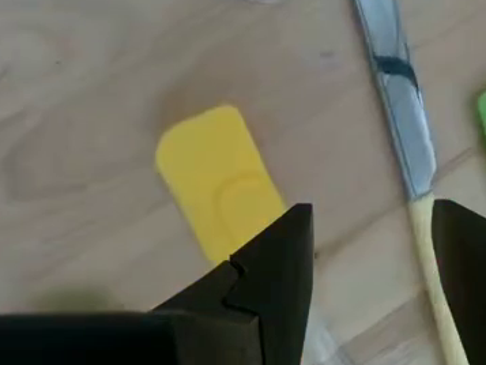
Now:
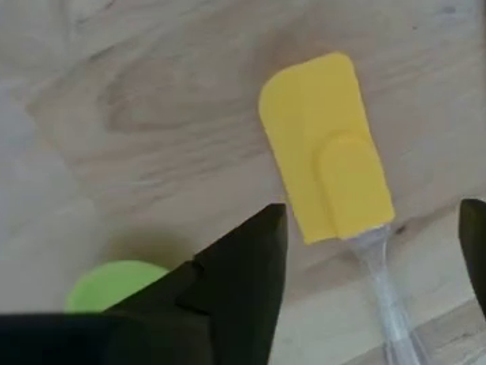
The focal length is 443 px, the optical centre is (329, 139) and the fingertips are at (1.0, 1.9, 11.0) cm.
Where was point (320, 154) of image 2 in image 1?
[220, 198]
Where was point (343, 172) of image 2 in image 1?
[245, 213]
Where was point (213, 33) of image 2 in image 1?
[104, 97]
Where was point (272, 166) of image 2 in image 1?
[178, 214]
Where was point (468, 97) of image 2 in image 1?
[357, 131]
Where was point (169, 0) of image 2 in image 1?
[58, 71]
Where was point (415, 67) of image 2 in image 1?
[302, 110]
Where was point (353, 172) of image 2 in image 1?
[255, 211]
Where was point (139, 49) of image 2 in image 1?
[32, 119]
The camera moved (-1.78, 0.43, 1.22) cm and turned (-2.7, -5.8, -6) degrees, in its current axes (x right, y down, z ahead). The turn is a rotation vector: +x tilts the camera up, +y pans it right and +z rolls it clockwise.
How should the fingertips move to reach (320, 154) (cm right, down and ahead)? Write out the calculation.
Same point in image 1: (220, 198)
Lens distortion: small
Corrected for the turn = (220, 198) rotated by (2.7, 5.8, 6) degrees = (263, 167)
Parallax in x = 263 - 320 = -57 px
Pixels from centre = 263 - 329 = -66 px
Depth = (focal length × move right - pixels from centre × move ahead) / parallax = (443 × (-1.78) - (-66) × 1.22) / (-57) = (-788.54 - (-80.52)) / (-57) = -708.02 / (-57) = 12.4 cm
Right of the camera = (x - centre x) × depth / focal length = (320 - 329) × 12.4 / 443 = -0.3 cm
Down from the camera = (y - centre y) × depth / focal length = (154 - 139) × 12.4 / 443 = 0.4 cm
From the fingertips = (right, down, depth) - fingertips = (-0.3, 0.4, 12.4) - (1.0, 1.9, 11.0) = (-1.3, -1.5, 1.4) cm
Would the fingertips close on that exact spot? no
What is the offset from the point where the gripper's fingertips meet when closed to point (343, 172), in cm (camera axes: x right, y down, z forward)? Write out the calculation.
Same point in image 1: (245, 213)
Lens distortion: small
Corrected for the turn = (245, 213) rotated by (2.7, 5.8, 6) degrees = (285, 184)
Parallax in x = 285 - 343 = -58 px
Pixels from centre = 285 - 329 = -44 px
Depth = (focal length × move right - pixels from centre × move ahead) / parallax = (443 × (-1.78) - (-44) × 1.22) / (-58) = (-788.54 - (-53.68)) / (-58) = -734.86 / (-58) = 12.7 cm
Right of the camera = (x - centre x) × depth / focal length = (343 - 329) × 12.7 / 443 = 0.4 cm
Down from the camera = (y - centre y) × depth / focal length = (172 - 139) × 12.7 / 443 = 0.9 cm
From the fingertips = (right, down, depth) - fingertips = (0.4, 0.9, 12.7) - (1.0, 1.9, 11.0) = (-0.6, -1.0, 1.7) cm
Would the fingertips close on that exact spot? no
